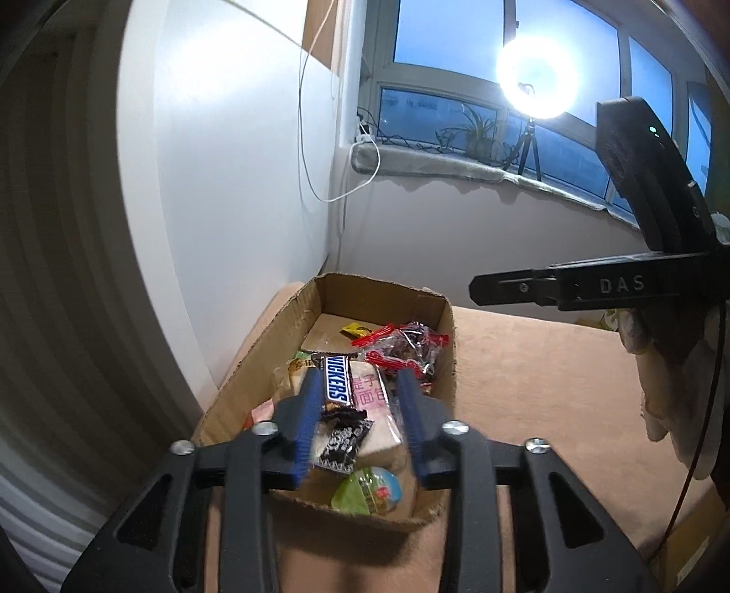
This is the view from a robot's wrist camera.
### Guess how far the point at [279, 276] is from the lens. Reply in plain English.
I'd estimate 448 millimetres.

### How far from the camera would you say the point at [505, 131] is? Reply in plain English.
I'd say 1133 millimetres.

### How far is the point at [320, 257] to the point at [505, 131]? Reply in plain English.
About 1247 millimetres apart.

### distance camera the point at [469, 299]
Reply in plain English.
874 millimetres from the camera.

### Tell me the distance from the viewpoint to the point at [588, 418]. Reply in plain English.
Around 245 millimetres.

### Between the point at [588, 418] and the point at [522, 100], how far is it? Reply in plain English.
Straight line: 825 millimetres.

### Quick one: depth of the point at [320, 257]? Reply in plain English.
I'd estimate 719 millimetres.

### Of the point at [522, 100] and the point at [583, 240], which one is farther from the camera? Reply in plain English.
The point at [583, 240] is further.

